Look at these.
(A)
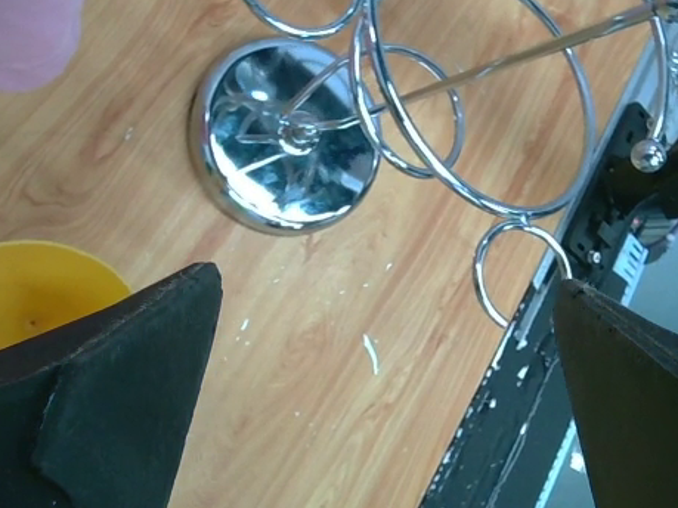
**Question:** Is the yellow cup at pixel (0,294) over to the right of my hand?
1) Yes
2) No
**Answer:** 2)

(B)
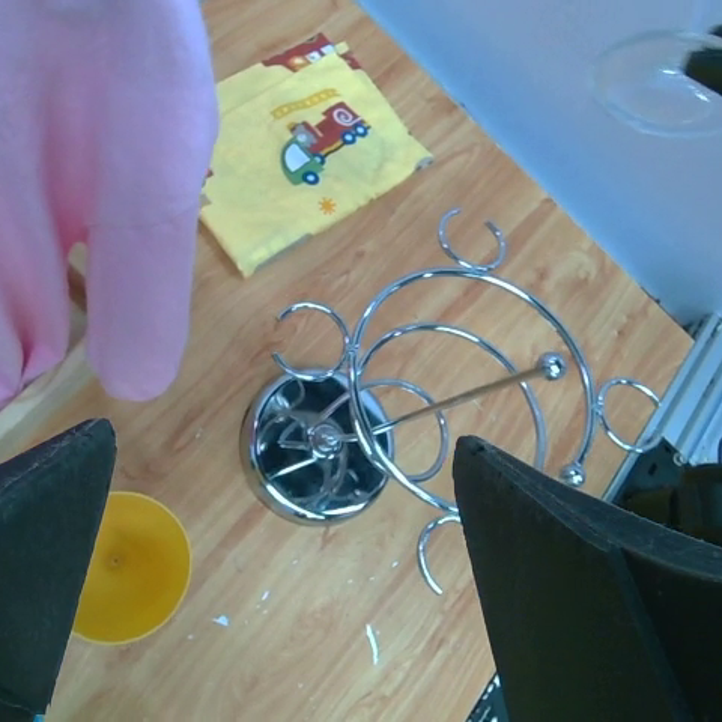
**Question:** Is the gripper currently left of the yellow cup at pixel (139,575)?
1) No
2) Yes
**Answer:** 1)

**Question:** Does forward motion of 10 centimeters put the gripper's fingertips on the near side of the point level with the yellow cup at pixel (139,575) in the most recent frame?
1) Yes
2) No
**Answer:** 2)

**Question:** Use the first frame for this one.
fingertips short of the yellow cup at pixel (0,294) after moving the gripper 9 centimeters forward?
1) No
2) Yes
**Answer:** 1)

